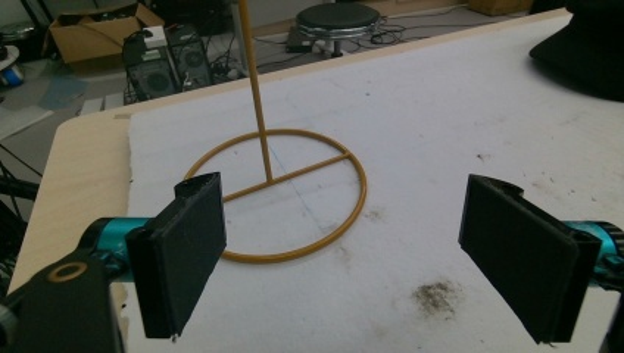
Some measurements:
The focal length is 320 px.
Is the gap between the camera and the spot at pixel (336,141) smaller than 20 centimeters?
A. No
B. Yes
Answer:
A
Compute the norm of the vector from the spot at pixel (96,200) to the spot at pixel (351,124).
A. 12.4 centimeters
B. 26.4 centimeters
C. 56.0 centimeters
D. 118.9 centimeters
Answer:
B
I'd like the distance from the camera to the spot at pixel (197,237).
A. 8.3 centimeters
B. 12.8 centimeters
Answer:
A
